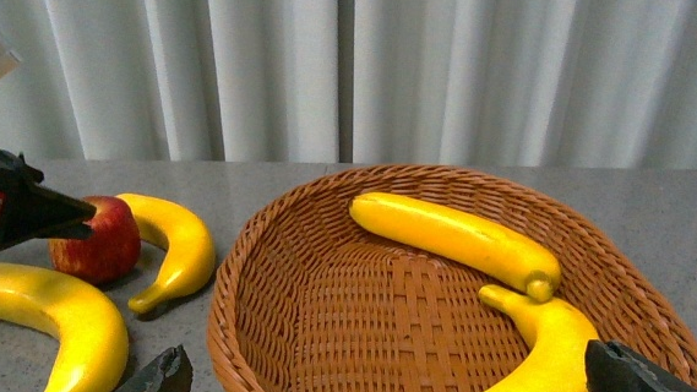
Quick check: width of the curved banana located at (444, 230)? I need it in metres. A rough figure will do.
0.04
